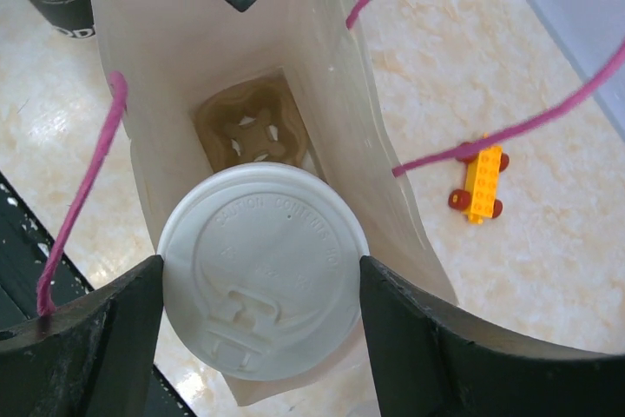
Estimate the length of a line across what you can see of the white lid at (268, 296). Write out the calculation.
True size ≈ 8.3 cm
Edges: (251, 164), (280, 378)
Size in pixels = √((280 - 251)² + (378 - 164)²) = 216 px
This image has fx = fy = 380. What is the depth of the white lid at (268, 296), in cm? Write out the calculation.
Depth = focal length · true size / size in pixels = 380 · 8.3 / 216 = 14.6 cm
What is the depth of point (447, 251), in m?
0.489
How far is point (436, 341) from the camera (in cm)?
8.0
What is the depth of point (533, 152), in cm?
52.7
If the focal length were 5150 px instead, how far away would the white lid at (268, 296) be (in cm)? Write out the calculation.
Depth = focal length · true size / size in pixels = 5150 · 8.3 / 216 = 197.9 cm
